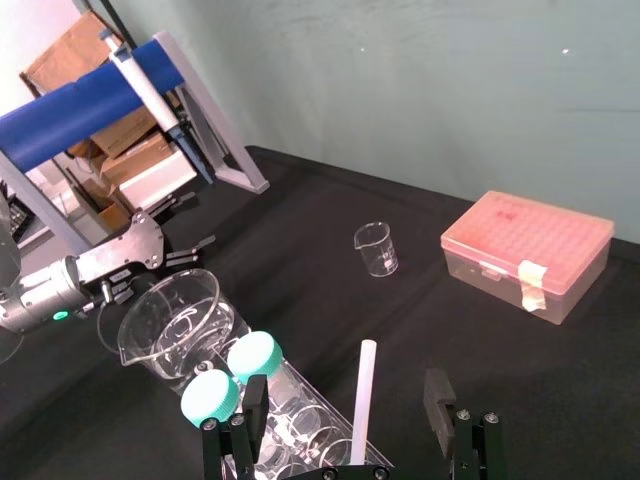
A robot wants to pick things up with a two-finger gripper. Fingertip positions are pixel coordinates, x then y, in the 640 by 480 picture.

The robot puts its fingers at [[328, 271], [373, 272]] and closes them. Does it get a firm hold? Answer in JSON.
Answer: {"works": false, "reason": "finger_hits_object"}

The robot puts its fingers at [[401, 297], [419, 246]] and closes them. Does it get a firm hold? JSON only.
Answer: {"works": false, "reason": "misses"}

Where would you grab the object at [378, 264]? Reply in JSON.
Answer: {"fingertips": [[352, 263], [404, 245]]}

